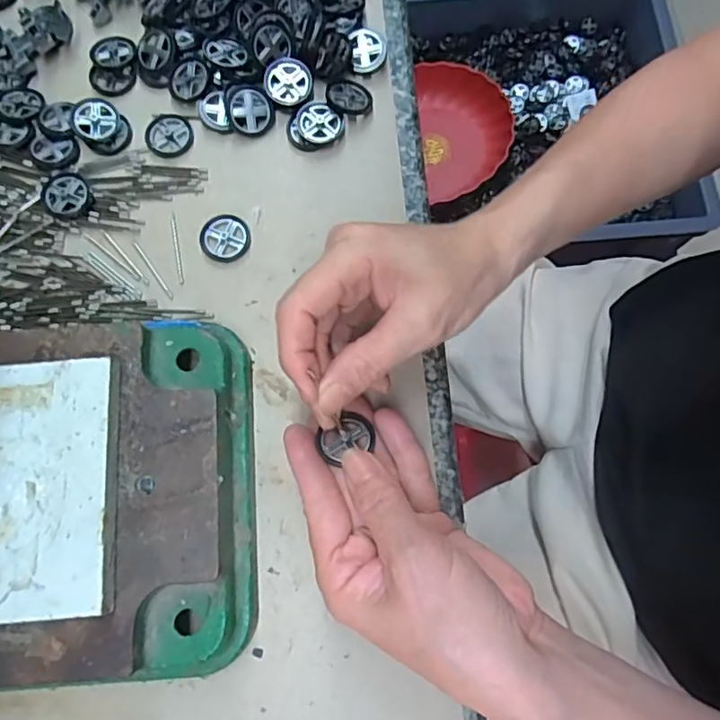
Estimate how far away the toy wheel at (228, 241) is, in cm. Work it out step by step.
Edge pixels: (199, 238), (251, 238)
Real span ≈ 3.0 cm
Span in pixels = 251 − 199 = 52 px
Focal length ≈ 560 px
Distance from the camera = focal length × real span / span in pixels = 560 × 3.0 / 52 = 32.3 cm
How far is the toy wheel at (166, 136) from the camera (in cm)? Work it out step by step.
Edge pixels: (144, 136), (194, 136)
Real span ≈ 2.9 cm
Span in pixels = 194 − 144 = 50 px
Distance from the camera = focal length × real span / span in pixels = 560 × 2.9 / 50 = 32.5 cm
